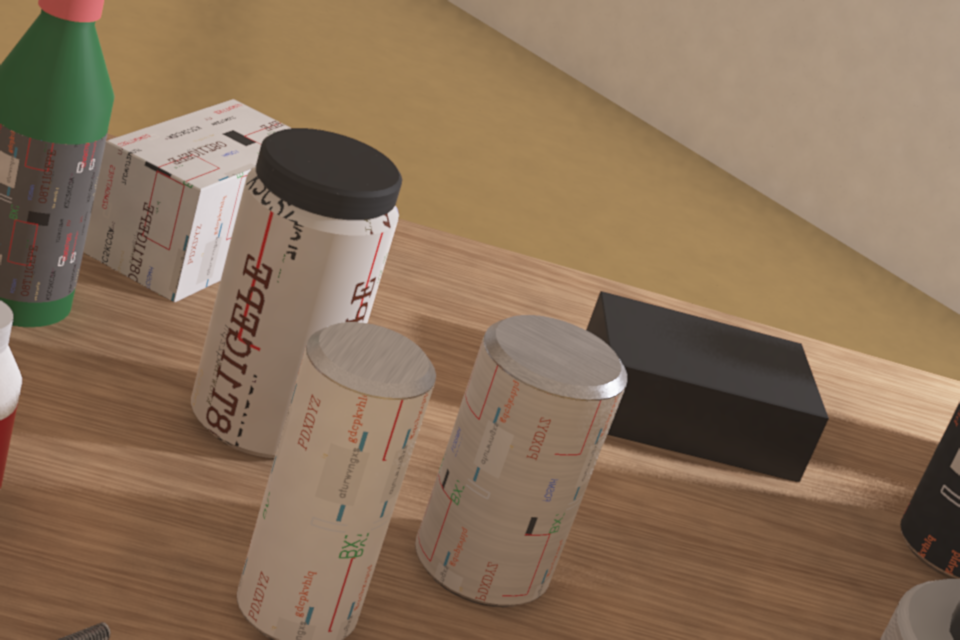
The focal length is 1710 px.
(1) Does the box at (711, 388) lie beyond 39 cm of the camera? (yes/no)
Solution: yes
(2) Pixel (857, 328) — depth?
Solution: roughly 321.8 cm
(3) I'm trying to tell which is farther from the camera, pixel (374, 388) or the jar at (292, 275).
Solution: the jar at (292, 275)
